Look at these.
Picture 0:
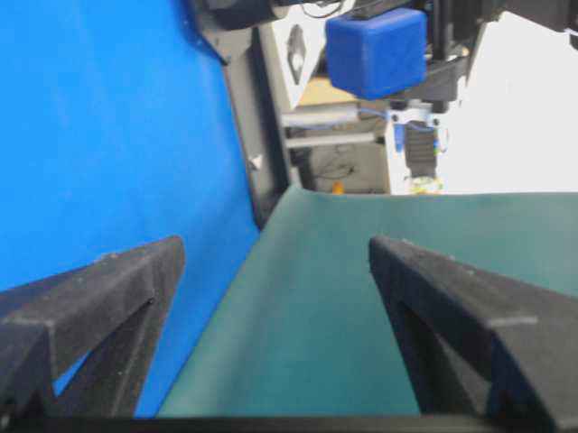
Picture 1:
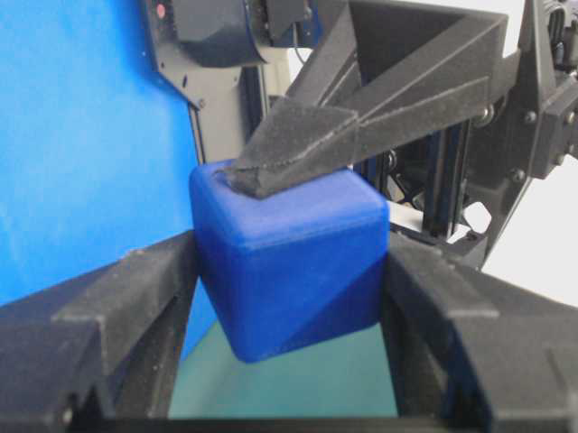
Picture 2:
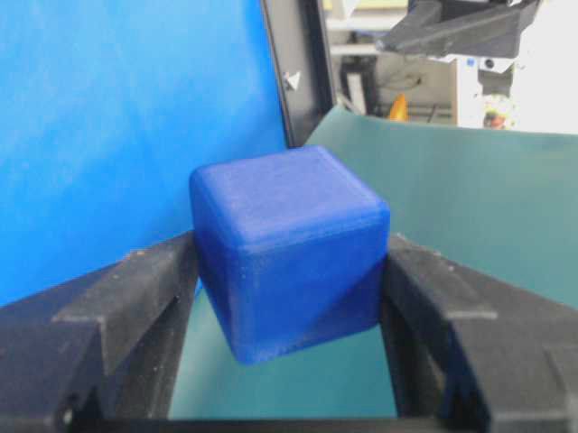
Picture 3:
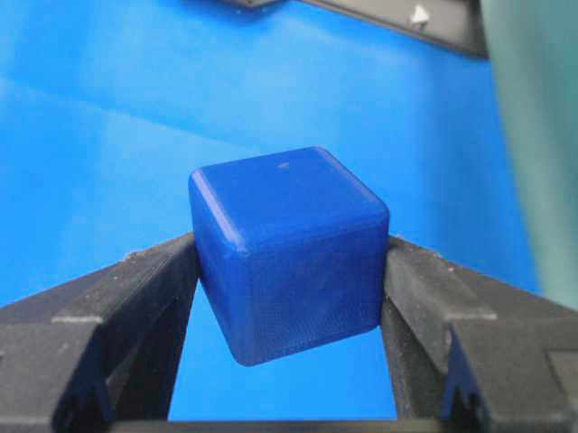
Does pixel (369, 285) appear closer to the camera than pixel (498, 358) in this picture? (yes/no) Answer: No.
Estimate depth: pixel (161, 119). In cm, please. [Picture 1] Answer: 56.4
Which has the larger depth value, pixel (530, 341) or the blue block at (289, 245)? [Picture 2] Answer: blue block at (289, 245)
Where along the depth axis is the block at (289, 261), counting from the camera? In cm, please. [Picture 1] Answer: 13.0
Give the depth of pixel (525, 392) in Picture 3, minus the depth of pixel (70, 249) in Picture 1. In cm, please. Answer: -39.6
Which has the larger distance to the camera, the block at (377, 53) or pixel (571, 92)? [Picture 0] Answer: pixel (571, 92)
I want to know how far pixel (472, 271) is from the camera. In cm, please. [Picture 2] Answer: 11.6
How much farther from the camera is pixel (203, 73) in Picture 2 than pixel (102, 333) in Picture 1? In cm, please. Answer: 51.1
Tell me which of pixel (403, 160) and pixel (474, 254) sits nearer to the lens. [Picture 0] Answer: pixel (474, 254)
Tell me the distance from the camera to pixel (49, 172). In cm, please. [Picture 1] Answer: 44.2
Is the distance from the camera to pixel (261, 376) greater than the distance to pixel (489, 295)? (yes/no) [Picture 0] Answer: Yes.
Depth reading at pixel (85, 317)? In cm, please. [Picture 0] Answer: 9.7
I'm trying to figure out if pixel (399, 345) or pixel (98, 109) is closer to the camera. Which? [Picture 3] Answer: pixel (399, 345)
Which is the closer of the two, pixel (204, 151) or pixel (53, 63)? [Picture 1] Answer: pixel (53, 63)
